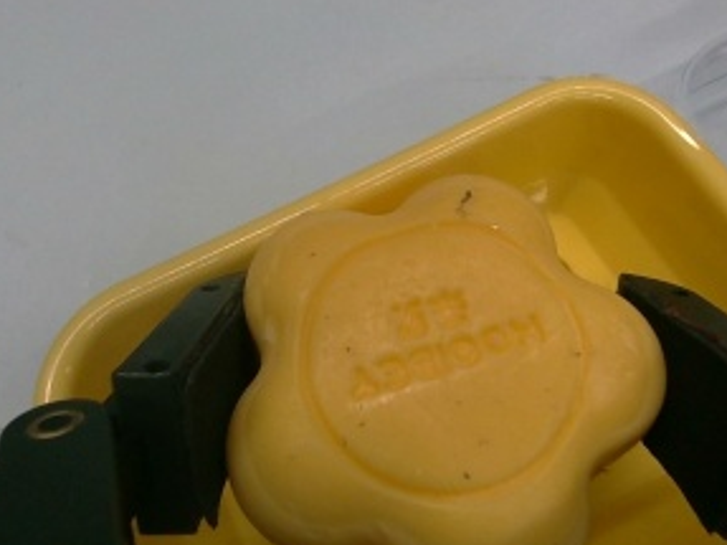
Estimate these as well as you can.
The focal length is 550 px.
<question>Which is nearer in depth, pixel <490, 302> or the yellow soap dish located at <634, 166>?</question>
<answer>Pixel <490, 302> is closer.</answer>
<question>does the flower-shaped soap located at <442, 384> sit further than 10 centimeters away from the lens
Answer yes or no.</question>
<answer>no</answer>
